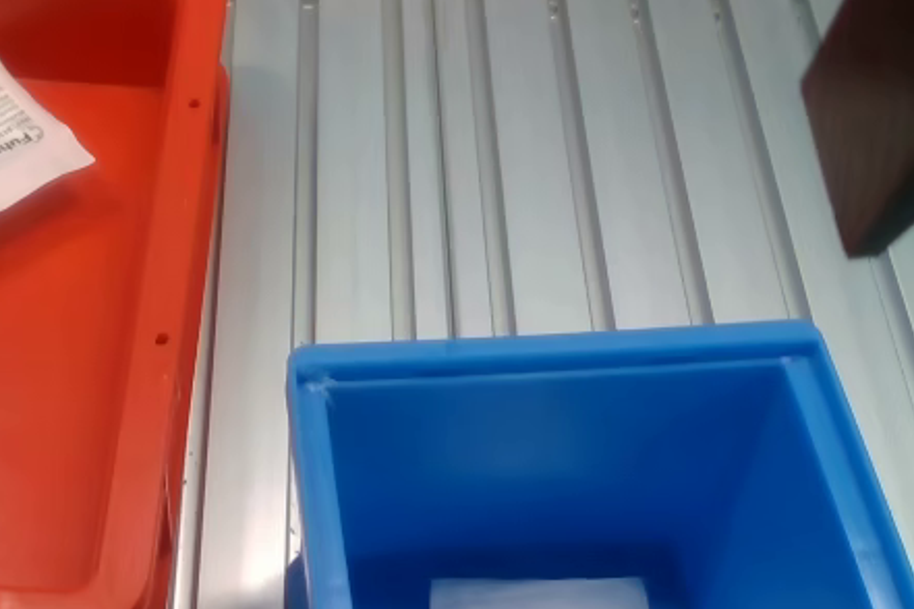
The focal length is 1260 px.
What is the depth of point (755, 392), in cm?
36.2
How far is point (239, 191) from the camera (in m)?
0.538
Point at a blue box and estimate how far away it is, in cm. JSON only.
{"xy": [784, 491], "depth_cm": 35.9}
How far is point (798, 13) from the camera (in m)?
0.617
